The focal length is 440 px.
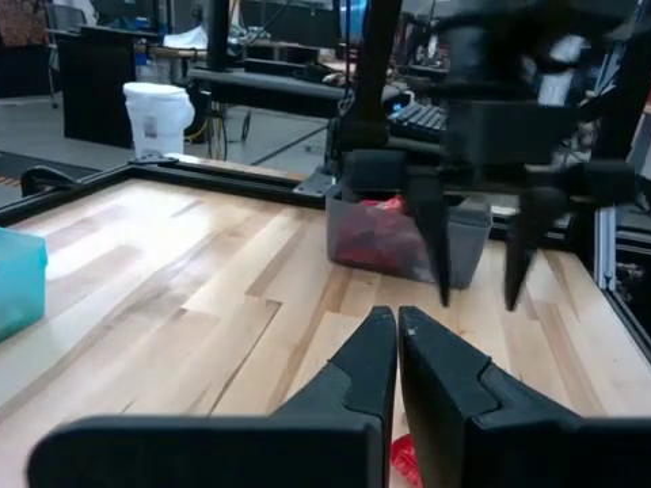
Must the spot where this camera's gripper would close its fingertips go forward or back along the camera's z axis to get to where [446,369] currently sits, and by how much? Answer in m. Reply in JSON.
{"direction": "back", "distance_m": 0.038}

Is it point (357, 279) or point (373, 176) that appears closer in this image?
point (373, 176)

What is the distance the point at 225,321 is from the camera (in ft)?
1.35

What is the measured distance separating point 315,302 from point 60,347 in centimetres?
22.1

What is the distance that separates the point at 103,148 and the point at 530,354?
14.312ft

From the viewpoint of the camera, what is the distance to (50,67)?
530.9cm

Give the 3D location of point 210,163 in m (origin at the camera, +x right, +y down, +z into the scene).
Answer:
(-0.218, -0.155, 0.861)

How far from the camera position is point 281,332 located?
40.1 centimetres

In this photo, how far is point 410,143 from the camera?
0.94 meters

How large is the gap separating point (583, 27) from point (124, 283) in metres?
0.44

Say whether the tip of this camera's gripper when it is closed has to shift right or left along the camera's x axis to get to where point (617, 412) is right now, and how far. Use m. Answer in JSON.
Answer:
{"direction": "right", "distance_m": 0.218}

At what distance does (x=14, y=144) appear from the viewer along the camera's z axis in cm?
394.5

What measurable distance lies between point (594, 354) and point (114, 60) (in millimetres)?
4340

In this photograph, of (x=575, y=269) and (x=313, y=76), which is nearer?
(x=575, y=269)

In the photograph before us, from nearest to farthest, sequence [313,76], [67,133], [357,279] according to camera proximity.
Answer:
[357,279], [313,76], [67,133]

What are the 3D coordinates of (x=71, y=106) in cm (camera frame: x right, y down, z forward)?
(-227.1, -123.4, 408.9)

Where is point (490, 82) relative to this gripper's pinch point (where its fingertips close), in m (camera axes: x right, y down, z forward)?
(0.086, -0.123, 0.162)

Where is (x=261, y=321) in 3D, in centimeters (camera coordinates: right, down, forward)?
(-5.9, 7.3, 41.5)

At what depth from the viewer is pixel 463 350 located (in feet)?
0.25

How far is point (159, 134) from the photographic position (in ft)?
11.85

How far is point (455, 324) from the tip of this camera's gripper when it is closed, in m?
0.35

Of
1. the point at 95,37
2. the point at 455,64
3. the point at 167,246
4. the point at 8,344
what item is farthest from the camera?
the point at 95,37

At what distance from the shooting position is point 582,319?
46.3 centimetres

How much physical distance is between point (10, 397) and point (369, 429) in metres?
0.36

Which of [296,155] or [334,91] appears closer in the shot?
[334,91]

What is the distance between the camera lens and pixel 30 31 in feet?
16.53

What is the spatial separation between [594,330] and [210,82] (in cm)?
97.3
